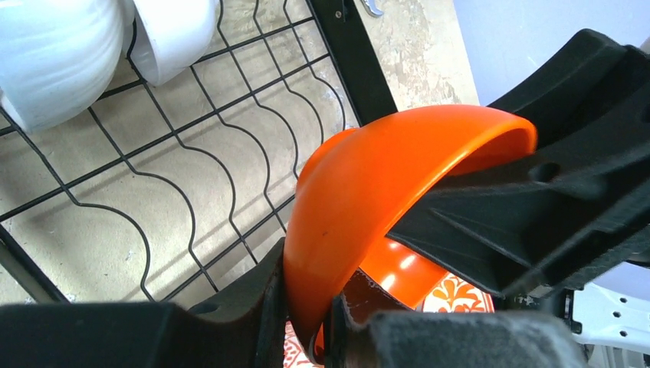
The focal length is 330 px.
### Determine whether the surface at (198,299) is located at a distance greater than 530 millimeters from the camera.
No

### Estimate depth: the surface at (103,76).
Roughly 14.4 centimeters from the viewpoint.

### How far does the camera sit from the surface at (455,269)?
15.2 centimeters from the camera.

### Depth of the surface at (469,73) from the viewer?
Around 57.7 centimeters.

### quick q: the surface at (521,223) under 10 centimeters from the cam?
No

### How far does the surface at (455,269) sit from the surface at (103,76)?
Close to 18.1 centimeters.

